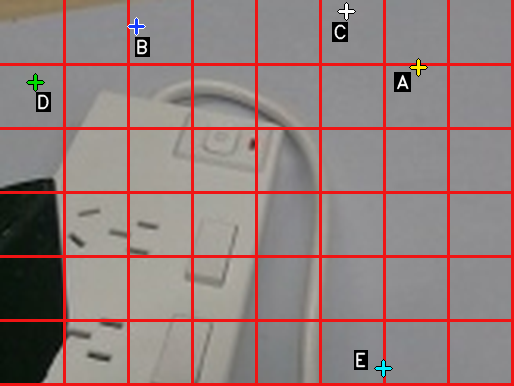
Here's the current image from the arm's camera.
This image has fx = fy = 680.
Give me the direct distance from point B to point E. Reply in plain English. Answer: Somewhere around 23.6 cm.
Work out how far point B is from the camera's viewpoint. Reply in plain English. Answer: Its depth is about 38.4 cm.
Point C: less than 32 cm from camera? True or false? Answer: false
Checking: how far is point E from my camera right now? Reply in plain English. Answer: Roughly 25.3 cm from the viewpoint.
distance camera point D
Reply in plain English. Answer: About 34.5 cm.
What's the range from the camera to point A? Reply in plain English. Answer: Depth: 37.8 cm.
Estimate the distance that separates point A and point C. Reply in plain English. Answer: Roughly 6.2 cm.
